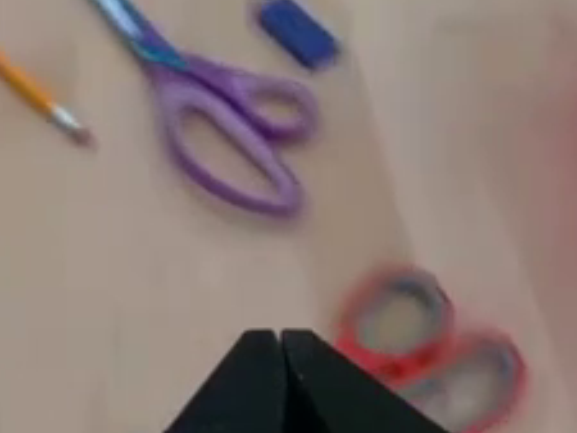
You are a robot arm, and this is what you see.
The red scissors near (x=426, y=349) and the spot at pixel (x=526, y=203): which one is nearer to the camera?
red scissors near (x=426, y=349)
